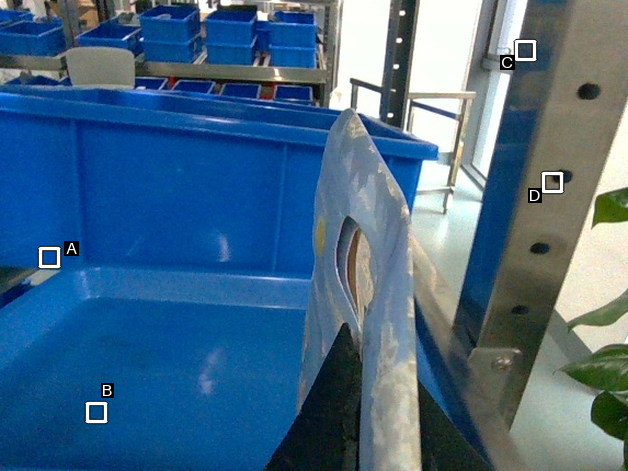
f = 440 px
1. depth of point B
0.283 metres
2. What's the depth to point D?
0.239 metres
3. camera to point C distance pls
0.243 metres
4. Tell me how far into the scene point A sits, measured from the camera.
0.416 metres
